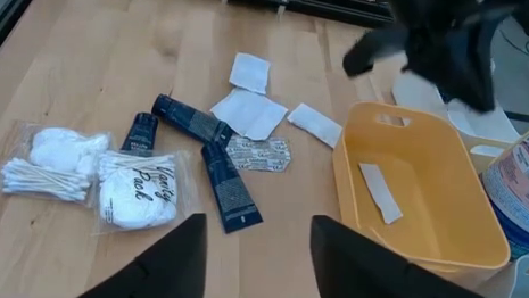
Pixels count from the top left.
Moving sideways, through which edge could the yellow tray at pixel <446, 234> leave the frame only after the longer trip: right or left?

left

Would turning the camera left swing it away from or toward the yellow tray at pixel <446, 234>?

away from

